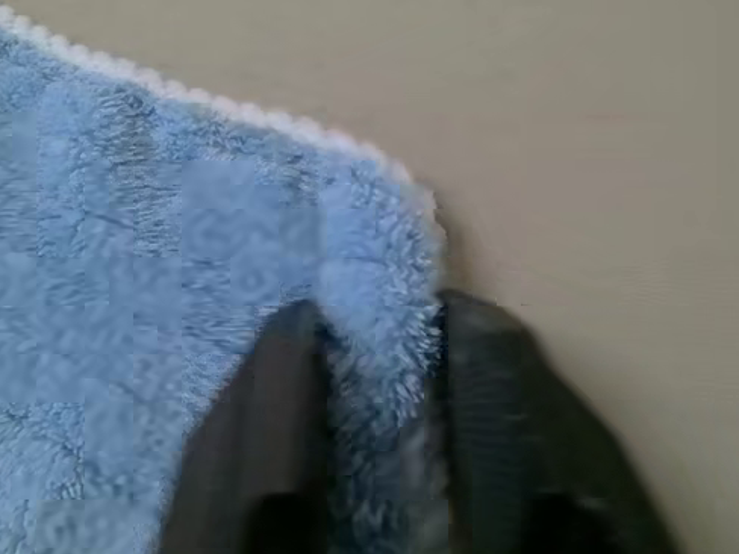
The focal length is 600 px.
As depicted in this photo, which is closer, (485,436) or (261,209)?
(485,436)

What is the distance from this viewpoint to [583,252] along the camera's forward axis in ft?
0.34

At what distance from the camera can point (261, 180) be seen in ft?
0.34

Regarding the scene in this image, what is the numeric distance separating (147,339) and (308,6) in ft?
0.27

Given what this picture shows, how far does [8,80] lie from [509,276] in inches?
4.41

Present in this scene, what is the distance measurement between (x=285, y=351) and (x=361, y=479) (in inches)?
0.82

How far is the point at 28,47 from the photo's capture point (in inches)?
5.00

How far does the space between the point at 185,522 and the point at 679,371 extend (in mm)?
74

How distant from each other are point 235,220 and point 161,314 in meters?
0.02

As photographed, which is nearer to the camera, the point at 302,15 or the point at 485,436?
the point at 485,436

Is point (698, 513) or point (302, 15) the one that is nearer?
point (698, 513)

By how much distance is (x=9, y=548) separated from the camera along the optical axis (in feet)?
0.28

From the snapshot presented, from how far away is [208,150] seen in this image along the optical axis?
107 mm

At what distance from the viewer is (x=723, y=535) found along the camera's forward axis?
0.275ft

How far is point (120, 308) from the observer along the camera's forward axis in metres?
0.10

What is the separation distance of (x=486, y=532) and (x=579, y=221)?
5.8cm

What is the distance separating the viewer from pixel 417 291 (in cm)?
8.9

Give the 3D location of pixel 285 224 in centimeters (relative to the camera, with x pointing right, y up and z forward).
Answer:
(-1.4, 0.9, 10.1)

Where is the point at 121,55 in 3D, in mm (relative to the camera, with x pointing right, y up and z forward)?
(-59, 53, 139)

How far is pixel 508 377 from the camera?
0.243ft

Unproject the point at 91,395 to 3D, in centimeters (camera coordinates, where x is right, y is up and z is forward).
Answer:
(-4.5, -1.9, 9.4)
